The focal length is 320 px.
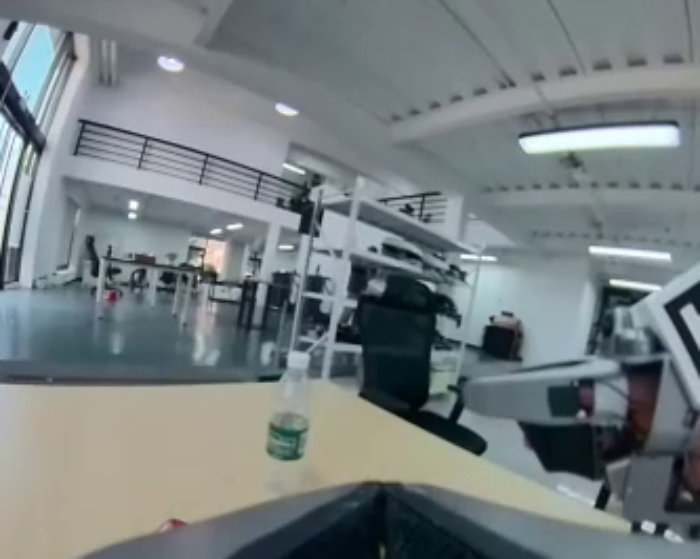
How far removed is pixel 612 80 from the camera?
147.4 cm

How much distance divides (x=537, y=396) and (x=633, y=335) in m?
0.075

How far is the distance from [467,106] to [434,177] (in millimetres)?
1271

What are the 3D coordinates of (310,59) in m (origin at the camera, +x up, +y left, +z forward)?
(1.734, 0.327, 2.315)

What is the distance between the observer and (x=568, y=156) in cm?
215.9

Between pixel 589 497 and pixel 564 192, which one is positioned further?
pixel 564 192

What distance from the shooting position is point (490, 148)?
3034 millimetres

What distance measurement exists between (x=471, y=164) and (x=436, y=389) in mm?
2611

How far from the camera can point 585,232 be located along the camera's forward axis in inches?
170.71

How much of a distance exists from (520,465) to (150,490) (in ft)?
8.369

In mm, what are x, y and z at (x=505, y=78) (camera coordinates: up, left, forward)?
(1490, -1078, 2006)

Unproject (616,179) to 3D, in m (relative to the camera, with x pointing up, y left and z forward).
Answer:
(1.162, -2.749, 2.694)

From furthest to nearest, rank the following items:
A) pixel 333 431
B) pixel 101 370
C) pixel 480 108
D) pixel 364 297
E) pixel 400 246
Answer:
pixel 400 246 > pixel 480 108 > pixel 101 370 > pixel 364 297 > pixel 333 431

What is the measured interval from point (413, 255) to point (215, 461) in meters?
2.564

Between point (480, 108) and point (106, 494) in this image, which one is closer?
point (106, 494)

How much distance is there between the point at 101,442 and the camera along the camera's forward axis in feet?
1.403

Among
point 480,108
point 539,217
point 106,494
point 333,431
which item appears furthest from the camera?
point 539,217

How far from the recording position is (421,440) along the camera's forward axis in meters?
0.701

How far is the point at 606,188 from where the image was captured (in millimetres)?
2908

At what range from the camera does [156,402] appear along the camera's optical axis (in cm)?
64.3

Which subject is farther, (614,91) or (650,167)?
(650,167)

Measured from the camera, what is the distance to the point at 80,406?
0.520m

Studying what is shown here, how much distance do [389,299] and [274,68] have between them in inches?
85.58
